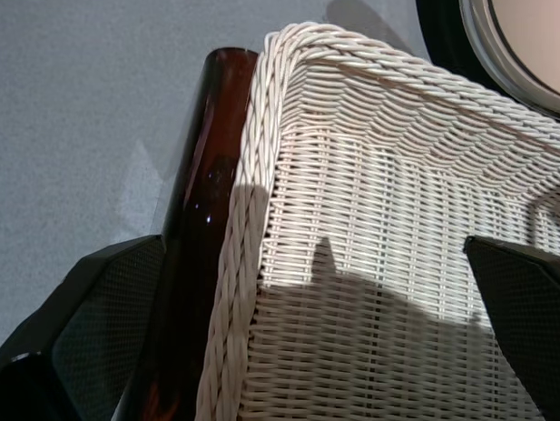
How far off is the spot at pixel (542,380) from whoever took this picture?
0.075 m

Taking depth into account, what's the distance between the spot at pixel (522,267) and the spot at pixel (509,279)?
0.005 m

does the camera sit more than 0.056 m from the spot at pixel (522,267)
Yes

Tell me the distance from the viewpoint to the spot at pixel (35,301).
0.445 m

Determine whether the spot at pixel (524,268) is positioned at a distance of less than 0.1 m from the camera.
Yes

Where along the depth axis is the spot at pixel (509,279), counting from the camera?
0.083 m

